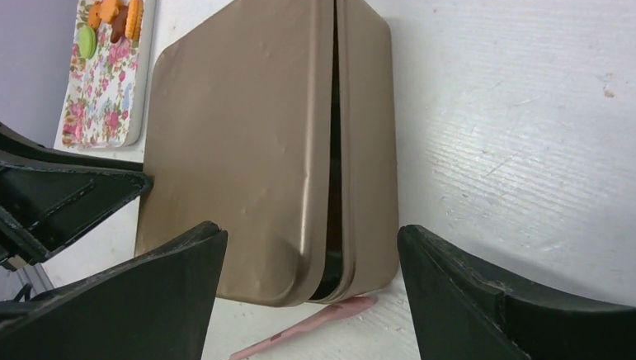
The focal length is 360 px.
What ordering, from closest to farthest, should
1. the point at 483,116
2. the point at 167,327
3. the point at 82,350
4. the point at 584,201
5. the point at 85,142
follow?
the point at 82,350, the point at 167,327, the point at 584,201, the point at 483,116, the point at 85,142

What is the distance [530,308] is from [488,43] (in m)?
0.175

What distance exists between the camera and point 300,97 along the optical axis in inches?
6.65

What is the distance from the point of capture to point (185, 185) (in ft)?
0.763

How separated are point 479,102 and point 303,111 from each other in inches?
3.96

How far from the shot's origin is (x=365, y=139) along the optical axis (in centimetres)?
18.6

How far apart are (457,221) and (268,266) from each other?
4.17 inches

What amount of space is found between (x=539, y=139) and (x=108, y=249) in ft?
1.546

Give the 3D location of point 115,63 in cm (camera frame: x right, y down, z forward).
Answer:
(-26.8, -15.3, 47.2)

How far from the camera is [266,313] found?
0.275m

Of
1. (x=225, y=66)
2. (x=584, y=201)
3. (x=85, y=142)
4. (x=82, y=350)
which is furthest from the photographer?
(x=85, y=142)

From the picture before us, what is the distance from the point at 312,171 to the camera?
0.160 metres

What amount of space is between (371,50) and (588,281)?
157 millimetres

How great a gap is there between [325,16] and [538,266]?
0.158 metres

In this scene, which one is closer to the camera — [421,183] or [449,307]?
[449,307]

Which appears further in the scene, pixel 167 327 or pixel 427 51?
pixel 427 51

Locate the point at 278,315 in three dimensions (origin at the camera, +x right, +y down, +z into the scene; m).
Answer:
(-0.030, 0.102, 0.268)

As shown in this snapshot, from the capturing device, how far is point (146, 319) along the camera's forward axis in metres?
0.082

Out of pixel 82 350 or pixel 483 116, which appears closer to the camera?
pixel 82 350

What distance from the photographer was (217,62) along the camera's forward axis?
22.3cm

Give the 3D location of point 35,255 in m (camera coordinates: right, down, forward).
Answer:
(-0.187, 0.050, 0.232)

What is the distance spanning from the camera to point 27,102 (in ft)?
1.946

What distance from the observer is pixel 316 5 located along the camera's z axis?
17.1cm
